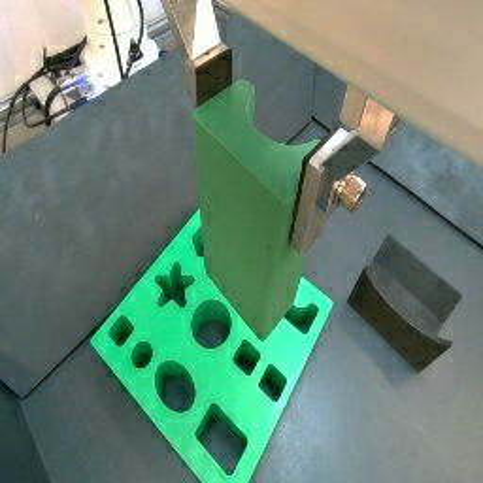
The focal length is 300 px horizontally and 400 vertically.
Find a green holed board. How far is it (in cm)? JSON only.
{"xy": [217, 391], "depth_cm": 35.4}
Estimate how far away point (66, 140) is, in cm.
40.3
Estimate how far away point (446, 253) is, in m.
0.509
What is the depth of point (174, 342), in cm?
38.1
